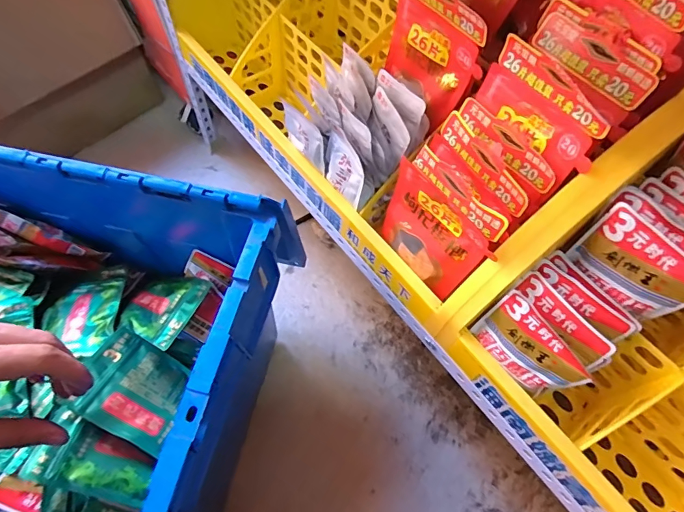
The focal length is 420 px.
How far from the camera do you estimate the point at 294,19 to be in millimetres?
633

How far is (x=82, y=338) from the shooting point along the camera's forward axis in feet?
1.612

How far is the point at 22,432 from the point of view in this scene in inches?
10.83

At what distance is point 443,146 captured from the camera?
44.0 cm

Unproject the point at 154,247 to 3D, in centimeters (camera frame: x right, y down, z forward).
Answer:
(-26.0, -1.2, 57.8)

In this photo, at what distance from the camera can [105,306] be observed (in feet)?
1.712

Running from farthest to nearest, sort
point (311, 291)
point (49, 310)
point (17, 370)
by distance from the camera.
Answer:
point (311, 291), point (49, 310), point (17, 370)

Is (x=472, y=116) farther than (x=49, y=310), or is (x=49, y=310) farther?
(x=49, y=310)

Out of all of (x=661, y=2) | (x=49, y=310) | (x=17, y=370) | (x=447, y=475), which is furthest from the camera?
(x=447, y=475)

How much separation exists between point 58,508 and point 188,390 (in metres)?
0.238

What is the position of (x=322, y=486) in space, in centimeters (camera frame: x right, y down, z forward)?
(-2.8, 34.0, 61.6)

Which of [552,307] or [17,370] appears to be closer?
[17,370]

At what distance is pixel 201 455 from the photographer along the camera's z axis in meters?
0.344

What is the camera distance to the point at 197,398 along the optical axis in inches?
13.20

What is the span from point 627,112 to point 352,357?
1.640 ft

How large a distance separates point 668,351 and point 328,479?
47.1cm

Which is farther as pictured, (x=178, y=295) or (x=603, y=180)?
(x=178, y=295)

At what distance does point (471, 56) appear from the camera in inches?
16.48

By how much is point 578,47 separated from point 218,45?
61.7 cm

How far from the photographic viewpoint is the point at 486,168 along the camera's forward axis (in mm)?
406

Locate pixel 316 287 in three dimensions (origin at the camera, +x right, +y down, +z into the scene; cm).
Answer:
(-4.6, 5.8, 76.5)

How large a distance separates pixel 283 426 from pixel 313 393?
0.065 metres

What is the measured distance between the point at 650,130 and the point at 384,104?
248mm
